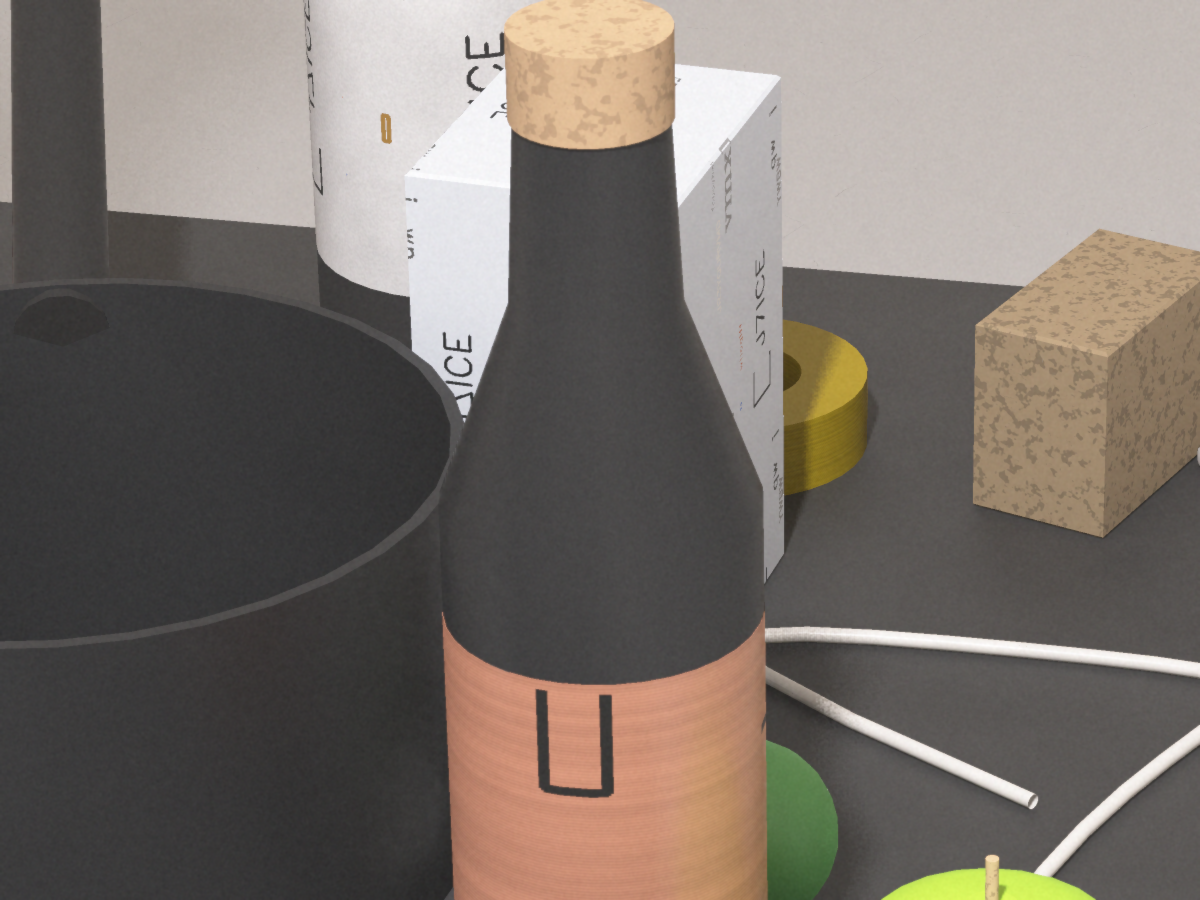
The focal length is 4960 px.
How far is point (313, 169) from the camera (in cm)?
124.0
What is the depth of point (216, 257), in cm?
134.3
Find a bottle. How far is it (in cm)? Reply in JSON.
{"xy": [601, 514], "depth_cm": 88.5}
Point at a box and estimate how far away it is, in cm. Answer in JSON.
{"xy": [1089, 384], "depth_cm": 117.0}
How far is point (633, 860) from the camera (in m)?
0.913
